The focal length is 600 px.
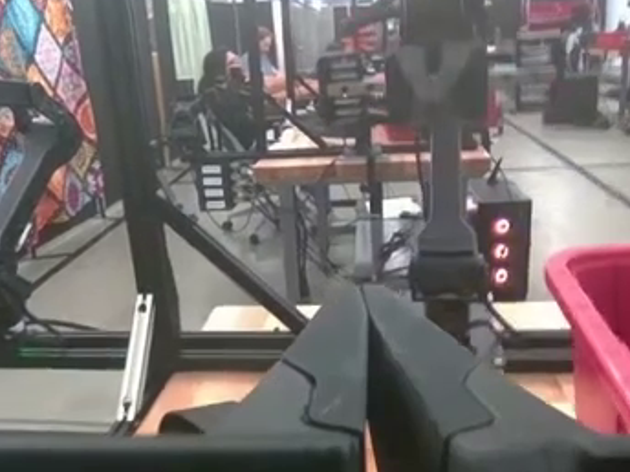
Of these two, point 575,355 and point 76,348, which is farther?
point 76,348

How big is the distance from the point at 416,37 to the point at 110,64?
1.262ft

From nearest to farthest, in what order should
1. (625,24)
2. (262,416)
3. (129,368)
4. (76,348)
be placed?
(262,416)
(129,368)
(76,348)
(625,24)

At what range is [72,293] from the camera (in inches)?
130.55

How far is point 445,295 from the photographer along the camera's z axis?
69.8 centimetres

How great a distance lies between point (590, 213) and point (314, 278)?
6.840 feet

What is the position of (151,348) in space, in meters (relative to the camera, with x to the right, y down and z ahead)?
(-0.205, 0.140, 0.740)

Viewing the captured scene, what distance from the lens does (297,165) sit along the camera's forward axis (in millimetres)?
2005

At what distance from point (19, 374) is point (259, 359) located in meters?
2.179

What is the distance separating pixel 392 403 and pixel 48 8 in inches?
177.05

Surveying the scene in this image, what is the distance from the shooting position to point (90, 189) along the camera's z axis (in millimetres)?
4535

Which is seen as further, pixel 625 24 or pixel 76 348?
pixel 625 24

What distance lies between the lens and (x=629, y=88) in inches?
209.78

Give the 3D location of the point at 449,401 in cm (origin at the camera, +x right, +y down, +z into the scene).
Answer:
(1.5, 1.8, 6.5)

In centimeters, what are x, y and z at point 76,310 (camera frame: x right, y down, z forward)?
(-125.6, 38.9, 310.5)

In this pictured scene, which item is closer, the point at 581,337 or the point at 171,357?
the point at 581,337

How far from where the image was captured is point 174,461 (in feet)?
0.114

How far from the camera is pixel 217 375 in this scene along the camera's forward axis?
0.761 meters

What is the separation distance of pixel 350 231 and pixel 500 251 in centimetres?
85.6

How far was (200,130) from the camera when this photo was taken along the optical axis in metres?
2.263

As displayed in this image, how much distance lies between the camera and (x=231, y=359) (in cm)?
77.0

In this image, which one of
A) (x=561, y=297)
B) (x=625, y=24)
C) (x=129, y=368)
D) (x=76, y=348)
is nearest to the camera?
(x=561, y=297)

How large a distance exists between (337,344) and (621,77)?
6.176 meters
